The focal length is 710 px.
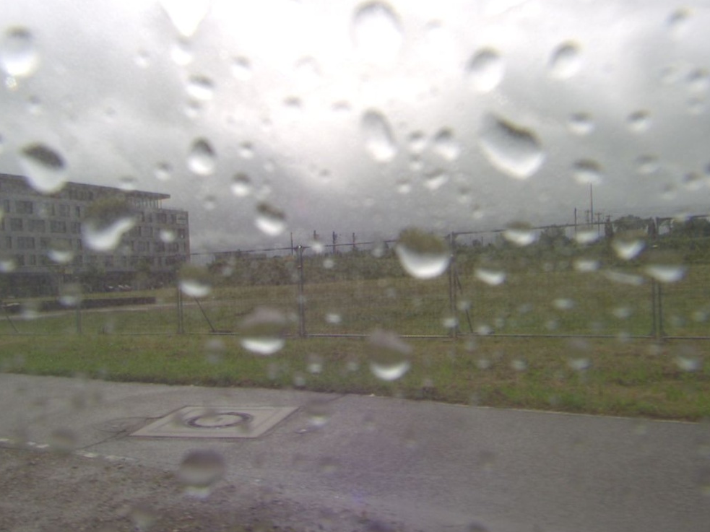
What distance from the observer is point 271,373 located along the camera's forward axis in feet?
30.5

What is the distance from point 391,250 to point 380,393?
6364 millimetres

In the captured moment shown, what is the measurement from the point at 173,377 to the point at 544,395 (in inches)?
193

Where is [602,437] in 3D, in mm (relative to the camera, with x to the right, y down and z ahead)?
(1993, 1333, 5759)

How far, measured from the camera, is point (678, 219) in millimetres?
11254

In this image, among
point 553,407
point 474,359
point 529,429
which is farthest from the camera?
point 474,359

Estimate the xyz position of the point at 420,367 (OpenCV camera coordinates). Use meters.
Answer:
(0.87, 1.30, 9.46)

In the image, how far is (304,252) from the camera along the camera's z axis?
15.1 m

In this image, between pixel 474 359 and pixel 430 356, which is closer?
pixel 474 359

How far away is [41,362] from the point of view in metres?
11.8

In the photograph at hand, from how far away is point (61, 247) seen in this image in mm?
59346

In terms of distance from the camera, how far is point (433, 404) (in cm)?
731

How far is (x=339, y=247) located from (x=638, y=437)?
9384 mm

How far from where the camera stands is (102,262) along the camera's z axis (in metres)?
18.1

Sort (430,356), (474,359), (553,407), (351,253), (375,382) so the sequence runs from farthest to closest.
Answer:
(351,253)
(430,356)
(474,359)
(375,382)
(553,407)

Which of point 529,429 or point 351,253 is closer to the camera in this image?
point 529,429

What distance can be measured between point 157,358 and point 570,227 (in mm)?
7213

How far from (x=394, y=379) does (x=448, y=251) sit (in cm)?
511

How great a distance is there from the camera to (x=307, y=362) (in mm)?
10573

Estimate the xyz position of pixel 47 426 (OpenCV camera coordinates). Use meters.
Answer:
(-3.07, 1.54, 6.86)

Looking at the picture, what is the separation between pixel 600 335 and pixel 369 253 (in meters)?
4.63

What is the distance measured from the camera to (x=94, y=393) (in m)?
8.81

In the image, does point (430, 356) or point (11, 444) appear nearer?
point (11, 444)
